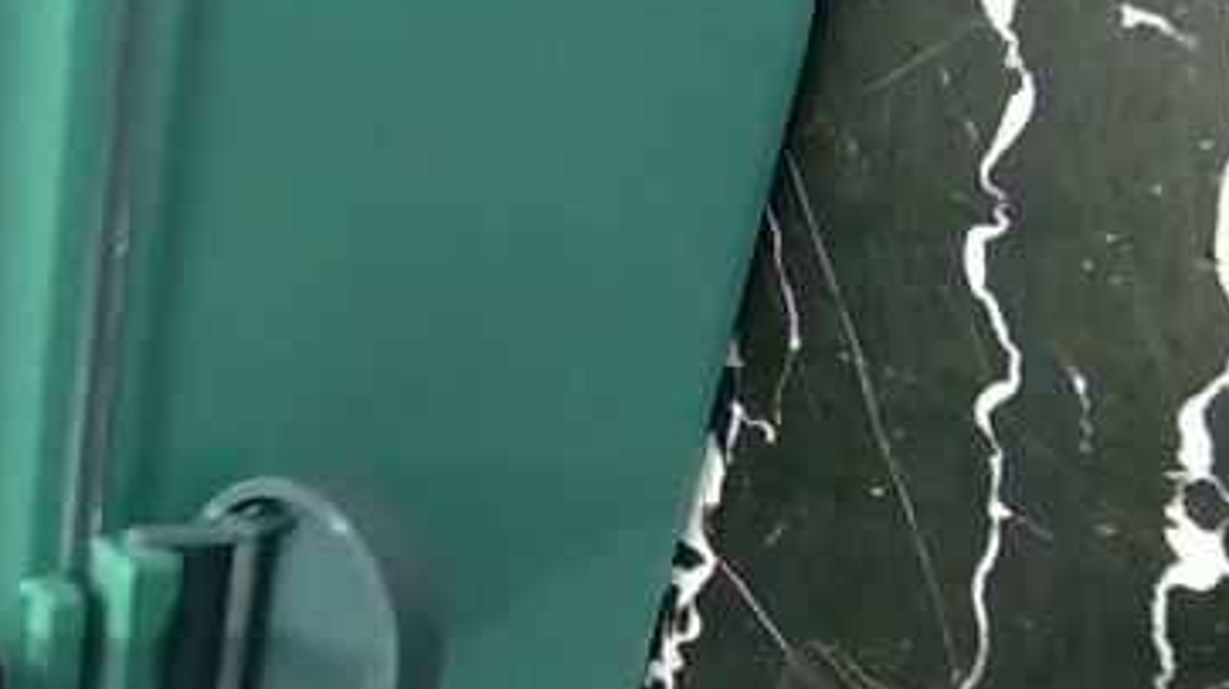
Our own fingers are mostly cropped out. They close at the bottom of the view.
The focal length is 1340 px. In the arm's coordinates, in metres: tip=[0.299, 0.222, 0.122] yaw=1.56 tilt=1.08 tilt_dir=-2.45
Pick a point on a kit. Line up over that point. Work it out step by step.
Kit: pixel (388, 130)
Spot straight below the gripper: (414, 659)
Offset right in the picture ≈ -0.016 m
Offset up in the picture ≈ 0.061 m
Picture right, in the arm's axes = (cos(yaw), sin(yaw)) = (cos(1.56), sin(1.56)) = (0.011, 1.000)
Picture up, in the arm's axes = (-sin(yaw), cos(yaw)) = (-1.000, 0.011)
Move = offset right × picture right + offset up × picture up = -0.016 × (0.011, 1.000) + 0.061 × (-1.000, 0.011) = (-0.061, -0.015) m
Target = tip + move = (0.299, 0.222) + (-0.061, -0.015) = (0.238, 0.207) m
Distance to move = √((-0.061)² + (-0.015)²) = 0.063 m
Lined up before the move (within 0.02 m)? 0.063 ≥ 0.02, so no
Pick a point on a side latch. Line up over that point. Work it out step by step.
Side latch: pixel (218, 656)
Spot straight below the gripper: (414, 659)
Offset right in the picture ≈ -0.025 m
Offset up in the picture ≈ -0.003 m
Picture right, in the arm's axes = (cos(yaw), sin(yaw)) = (cos(1.56), sin(1.56)) = (0.011, 1.000)
Picture up, in the arm's axes = (-sin(yaw), cos(yaw)) = (-1.000, 0.011)
Move = offset right × picture right + offset up × picture up = -0.025 × (0.011, 1.000) + (-0.003) × (-1.000, 0.011) = (0.003, -0.025) m
Target = tip + move = (0.299, 0.222) + (0.003, -0.025) = (0.302, 0.197) m
Distance to move = √(0.003² + (-0.025)²) = 0.025 m
Lined up before the move (within 0.02 m)? 0.025 ≥ 0.02, so no
